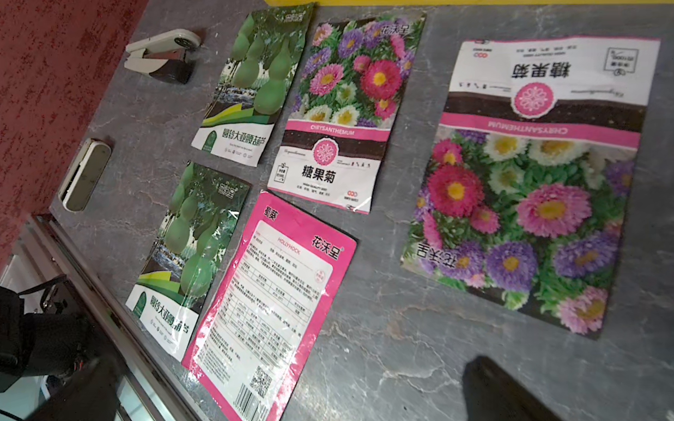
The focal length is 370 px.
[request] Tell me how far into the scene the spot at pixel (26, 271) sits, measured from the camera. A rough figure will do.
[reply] Approximately 55 cm.
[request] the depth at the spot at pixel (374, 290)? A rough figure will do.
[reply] I'd say 29 cm.
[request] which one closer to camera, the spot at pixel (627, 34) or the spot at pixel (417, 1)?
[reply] The nearer one is the spot at pixel (627, 34).
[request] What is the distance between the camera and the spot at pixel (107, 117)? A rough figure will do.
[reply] It's about 54 cm away.
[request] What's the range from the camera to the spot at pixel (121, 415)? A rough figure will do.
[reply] Roughly 38 cm from the viewpoint.
